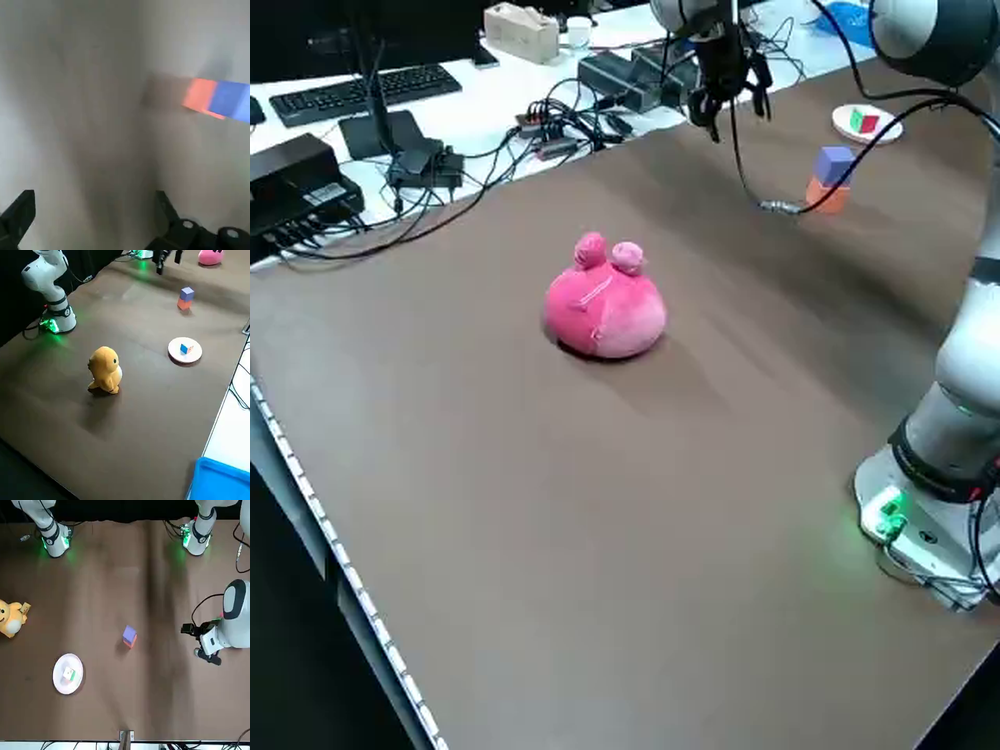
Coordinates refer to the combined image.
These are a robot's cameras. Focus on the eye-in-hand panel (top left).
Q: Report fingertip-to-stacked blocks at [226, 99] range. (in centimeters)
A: 30.8 centimeters
